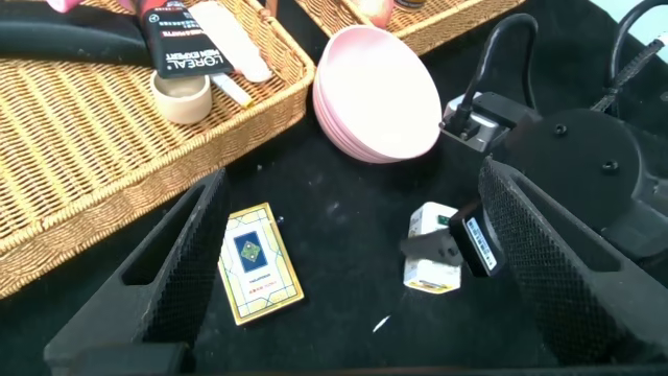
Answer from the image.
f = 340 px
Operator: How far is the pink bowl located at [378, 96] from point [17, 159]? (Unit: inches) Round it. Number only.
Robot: 14
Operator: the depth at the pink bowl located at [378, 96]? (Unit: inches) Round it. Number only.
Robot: 15
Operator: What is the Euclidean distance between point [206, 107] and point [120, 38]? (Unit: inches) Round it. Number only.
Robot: 5
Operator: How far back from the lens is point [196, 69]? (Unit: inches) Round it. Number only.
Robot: 13
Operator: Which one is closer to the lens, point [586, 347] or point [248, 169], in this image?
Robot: point [586, 347]
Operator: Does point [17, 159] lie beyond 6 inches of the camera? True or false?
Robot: true
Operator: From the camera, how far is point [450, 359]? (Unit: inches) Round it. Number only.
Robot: 12
